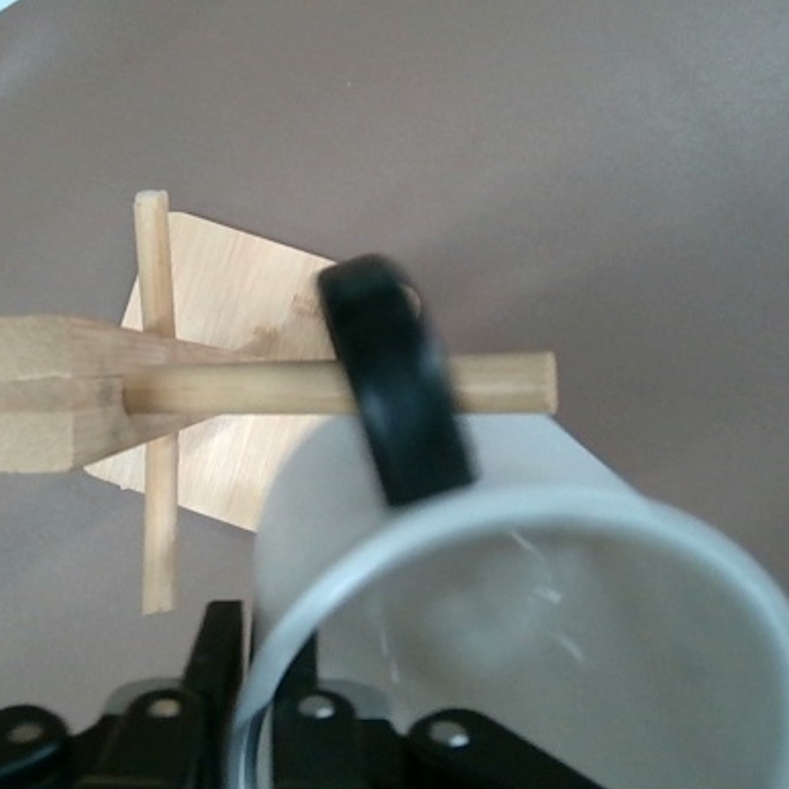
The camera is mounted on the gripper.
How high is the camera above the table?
46.2 centimetres
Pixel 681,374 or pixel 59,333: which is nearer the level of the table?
Pixel 681,374
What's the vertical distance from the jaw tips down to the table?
29.8 centimetres
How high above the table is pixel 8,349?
33.8 centimetres
